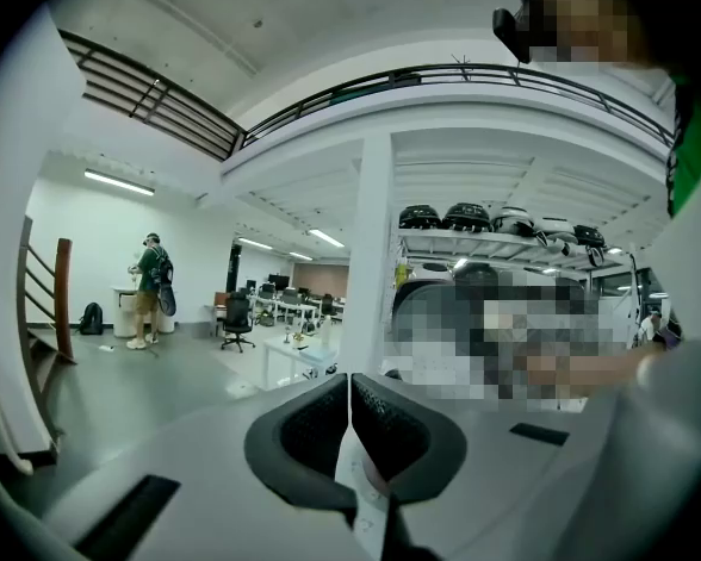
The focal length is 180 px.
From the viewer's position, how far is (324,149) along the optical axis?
57.55 inches

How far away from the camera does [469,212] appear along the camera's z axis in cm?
98.8

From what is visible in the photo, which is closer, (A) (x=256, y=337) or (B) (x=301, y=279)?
(A) (x=256, y=337)

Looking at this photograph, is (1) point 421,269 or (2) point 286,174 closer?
(1) point 421,269

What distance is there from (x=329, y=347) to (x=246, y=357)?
6.686 ft

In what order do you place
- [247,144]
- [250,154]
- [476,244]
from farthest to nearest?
1. [247,144]
2. [250,154]
3. [476,244]

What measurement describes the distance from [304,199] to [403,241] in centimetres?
232.3

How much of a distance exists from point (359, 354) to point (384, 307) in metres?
0.353

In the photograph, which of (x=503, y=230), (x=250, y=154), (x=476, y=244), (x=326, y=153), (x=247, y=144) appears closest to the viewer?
(x=503, y=230)

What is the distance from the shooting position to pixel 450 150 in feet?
4.907

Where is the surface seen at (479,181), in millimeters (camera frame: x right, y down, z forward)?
(1607, -1249, 1832)

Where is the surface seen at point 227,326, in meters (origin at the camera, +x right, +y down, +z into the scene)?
(-2.476, 0.917, 3.132)

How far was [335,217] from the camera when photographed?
3.718 meters

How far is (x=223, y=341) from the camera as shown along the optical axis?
3.269 metres

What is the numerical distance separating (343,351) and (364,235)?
0.800 metres

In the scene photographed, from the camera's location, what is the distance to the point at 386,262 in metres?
1.197

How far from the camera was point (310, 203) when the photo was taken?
3.178 meters

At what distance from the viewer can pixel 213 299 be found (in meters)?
3.463

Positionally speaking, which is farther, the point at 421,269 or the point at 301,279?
the point at 301,279

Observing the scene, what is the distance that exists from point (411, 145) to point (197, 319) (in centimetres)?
463.1

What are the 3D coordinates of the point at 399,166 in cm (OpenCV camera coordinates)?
(58.6, -136.4, 192.2)

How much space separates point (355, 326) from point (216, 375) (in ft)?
6.265

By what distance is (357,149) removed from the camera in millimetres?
1430
